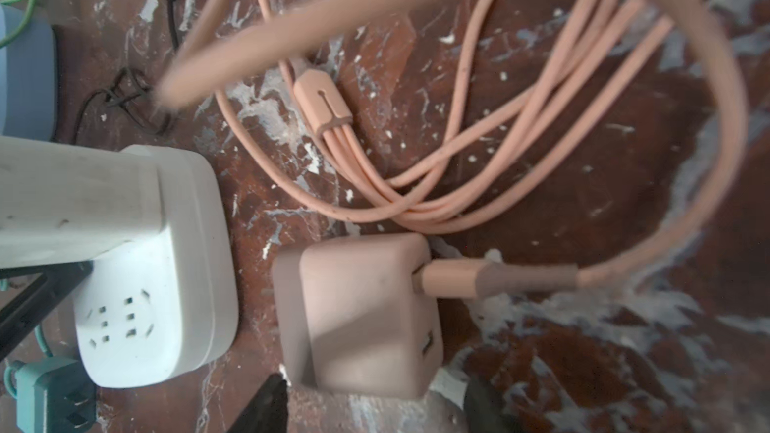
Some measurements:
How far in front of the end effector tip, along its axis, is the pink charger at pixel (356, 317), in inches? 0.2 in
